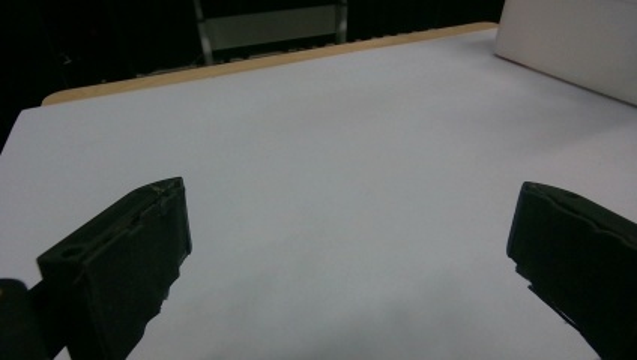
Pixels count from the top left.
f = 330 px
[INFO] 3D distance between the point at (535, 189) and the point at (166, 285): 9 centimeters.
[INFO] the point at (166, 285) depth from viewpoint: 8 centimeters.
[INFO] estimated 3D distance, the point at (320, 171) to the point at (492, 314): 15 centimeters.
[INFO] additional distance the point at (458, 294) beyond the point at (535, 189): 9 centimeters.
